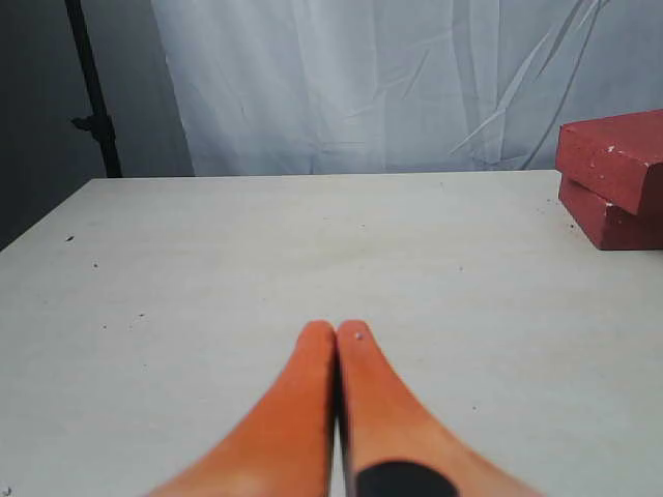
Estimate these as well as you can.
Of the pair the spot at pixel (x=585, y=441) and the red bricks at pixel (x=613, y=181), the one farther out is the red bricks at pixel (x=613, y=181).
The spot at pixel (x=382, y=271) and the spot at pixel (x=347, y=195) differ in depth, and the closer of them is the spot at pixel (x=382, y=271).
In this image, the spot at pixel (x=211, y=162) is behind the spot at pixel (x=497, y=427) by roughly 0.423 meters.
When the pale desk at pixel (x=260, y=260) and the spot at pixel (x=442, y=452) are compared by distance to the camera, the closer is the spot at pixel (x=442, y=452).
